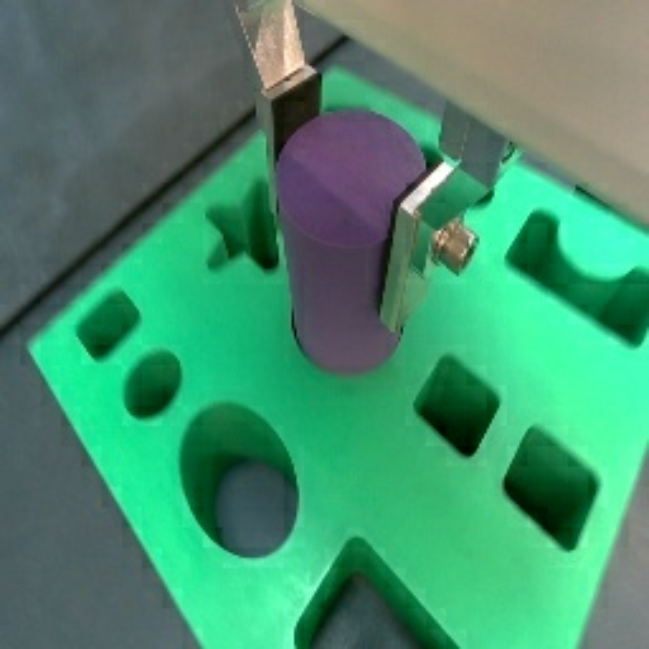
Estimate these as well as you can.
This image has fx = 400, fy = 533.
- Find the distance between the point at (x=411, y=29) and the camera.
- That's 66 mm.
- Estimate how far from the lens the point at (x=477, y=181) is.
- Somewhere near 98 mm.
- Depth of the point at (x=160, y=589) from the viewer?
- Somewhere near 180 mm.
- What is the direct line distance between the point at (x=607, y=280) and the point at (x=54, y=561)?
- Estimated: 277 mm.
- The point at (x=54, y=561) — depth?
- Roughly 189 mm.
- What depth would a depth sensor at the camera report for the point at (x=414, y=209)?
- Maybe 105 mm.
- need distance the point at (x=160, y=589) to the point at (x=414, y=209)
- Close to 167 mm.
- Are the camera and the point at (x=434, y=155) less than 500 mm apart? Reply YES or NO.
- YES
